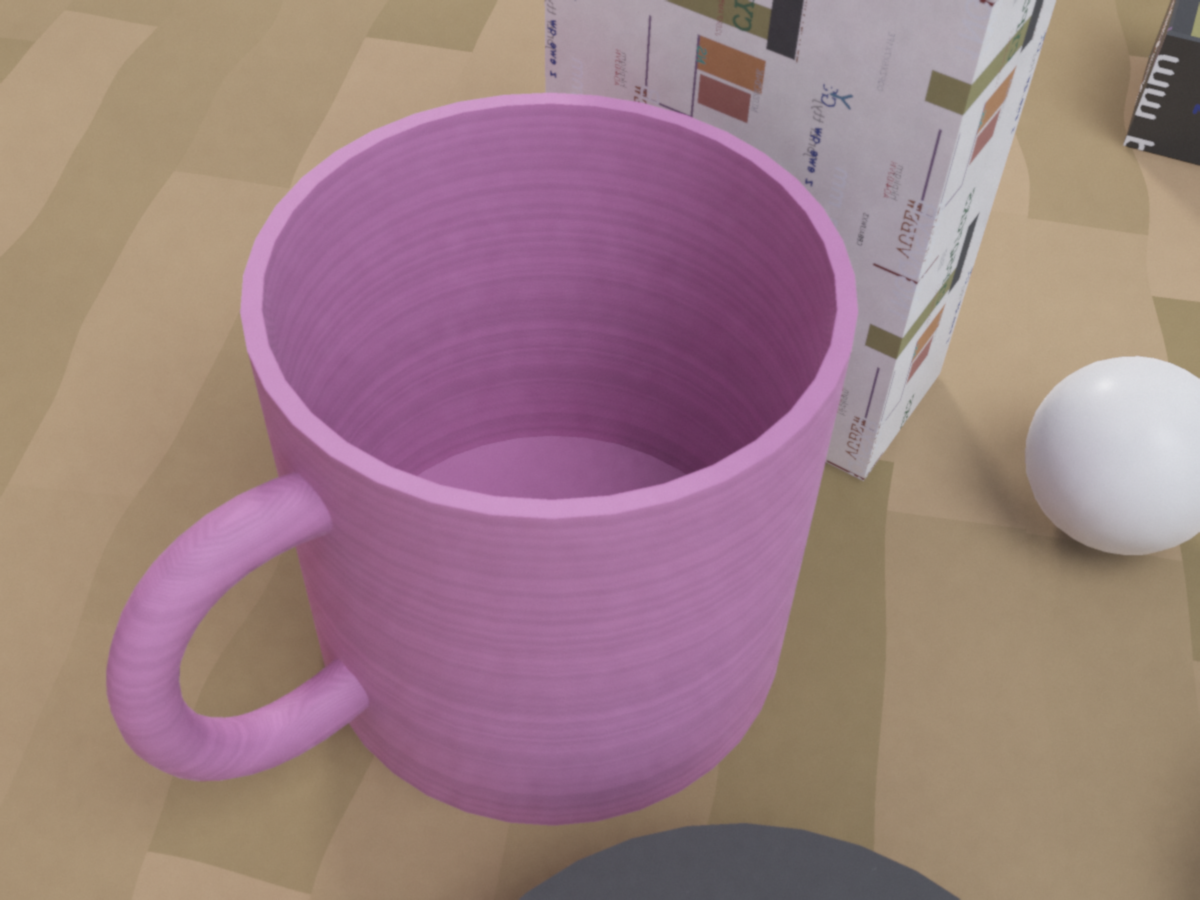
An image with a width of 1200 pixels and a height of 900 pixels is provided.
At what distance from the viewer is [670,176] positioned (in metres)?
0.237

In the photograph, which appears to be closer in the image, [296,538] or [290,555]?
[296,538]

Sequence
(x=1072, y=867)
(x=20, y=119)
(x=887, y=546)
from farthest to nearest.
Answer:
(x=20, y=119) → (x=887, y=546) → (x=1072, y=867)

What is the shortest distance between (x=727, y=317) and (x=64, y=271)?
175mm

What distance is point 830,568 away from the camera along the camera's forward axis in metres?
0.281

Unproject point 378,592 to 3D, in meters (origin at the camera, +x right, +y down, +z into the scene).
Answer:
(-0.032, 0.021, 0.201)

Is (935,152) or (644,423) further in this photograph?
(644,423)

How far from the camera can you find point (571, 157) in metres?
0.240

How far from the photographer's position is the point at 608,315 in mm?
268

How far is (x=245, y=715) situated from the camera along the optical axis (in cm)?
22.4

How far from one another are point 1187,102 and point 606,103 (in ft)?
0.656

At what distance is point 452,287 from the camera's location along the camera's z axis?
0.257 metres

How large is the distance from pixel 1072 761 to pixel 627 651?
0.335ft

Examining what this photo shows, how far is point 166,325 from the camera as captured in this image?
321 mm

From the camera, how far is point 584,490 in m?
0.288

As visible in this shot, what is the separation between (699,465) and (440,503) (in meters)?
0.117

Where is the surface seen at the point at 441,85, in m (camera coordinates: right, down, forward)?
(-0.044, -0.102, 0.385)

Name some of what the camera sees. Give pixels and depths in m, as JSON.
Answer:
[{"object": "ball", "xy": [1120, 455], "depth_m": 0.258}]
